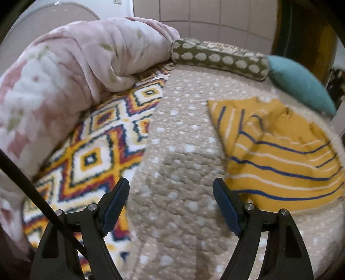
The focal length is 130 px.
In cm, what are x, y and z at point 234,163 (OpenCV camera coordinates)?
(8.8, 2.6, 17.1)

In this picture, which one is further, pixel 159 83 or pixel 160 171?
pixel 159 83

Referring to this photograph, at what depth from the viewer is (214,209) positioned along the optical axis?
0.515 feet

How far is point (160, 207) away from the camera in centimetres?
16.0

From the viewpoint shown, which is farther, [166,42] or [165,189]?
[166,42]

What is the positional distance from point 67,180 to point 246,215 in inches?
10.56

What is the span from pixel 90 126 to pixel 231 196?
0.308m

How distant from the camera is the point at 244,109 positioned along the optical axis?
25.3 centimetres

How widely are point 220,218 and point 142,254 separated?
111 mm

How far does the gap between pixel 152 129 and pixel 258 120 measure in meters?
0.199

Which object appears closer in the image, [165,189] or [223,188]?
[223,188]

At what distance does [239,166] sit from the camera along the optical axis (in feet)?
0.544

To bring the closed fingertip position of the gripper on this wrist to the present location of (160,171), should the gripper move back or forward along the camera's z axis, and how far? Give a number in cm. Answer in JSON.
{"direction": "forward", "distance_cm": 6.3}

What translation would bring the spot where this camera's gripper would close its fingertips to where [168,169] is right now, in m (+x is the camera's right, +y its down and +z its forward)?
(-0.005, 0.002, 0.065)

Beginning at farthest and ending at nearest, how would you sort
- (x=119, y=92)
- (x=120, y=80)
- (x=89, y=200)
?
(x=119, y=92), (x=120, y=80), (x=89, y=200)

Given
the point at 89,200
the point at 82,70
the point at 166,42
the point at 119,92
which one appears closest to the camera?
the point at 89,200

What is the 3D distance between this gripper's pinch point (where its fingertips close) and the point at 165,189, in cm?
5.4

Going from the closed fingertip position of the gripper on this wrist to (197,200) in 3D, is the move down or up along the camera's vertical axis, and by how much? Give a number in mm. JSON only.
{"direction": "down", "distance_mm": 42}

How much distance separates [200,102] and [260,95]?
24.1 centimetres

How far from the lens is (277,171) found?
5.84 inches

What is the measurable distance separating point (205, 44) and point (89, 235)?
2.112 ft

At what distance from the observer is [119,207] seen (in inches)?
3.11

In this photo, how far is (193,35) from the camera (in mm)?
1457

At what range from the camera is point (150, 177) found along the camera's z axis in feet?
0.613

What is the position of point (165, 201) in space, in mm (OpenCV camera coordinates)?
(-8, 76, 166)

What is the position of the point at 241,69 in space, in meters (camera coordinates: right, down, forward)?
(0.267, -0.285, 0.398)

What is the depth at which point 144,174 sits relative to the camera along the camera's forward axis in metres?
0.191
